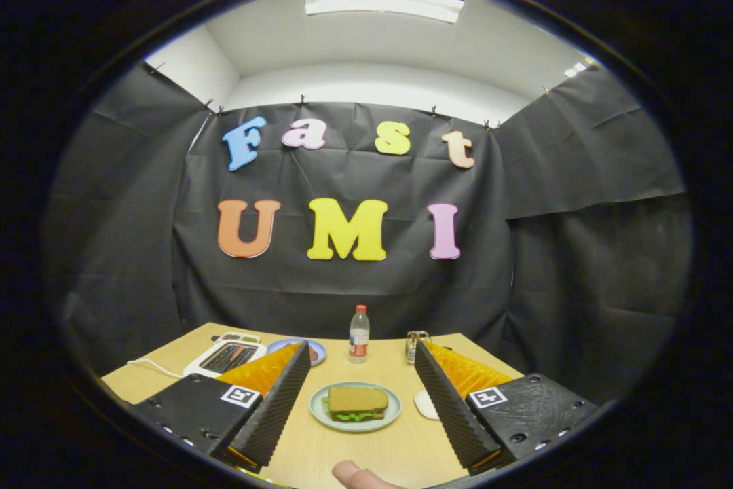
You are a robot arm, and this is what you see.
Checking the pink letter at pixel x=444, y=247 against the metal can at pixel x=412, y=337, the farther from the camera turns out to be the pink letter.
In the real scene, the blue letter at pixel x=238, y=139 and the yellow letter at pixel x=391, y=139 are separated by 85.7cm, point to point.
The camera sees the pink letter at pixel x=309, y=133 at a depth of 97.3cm.
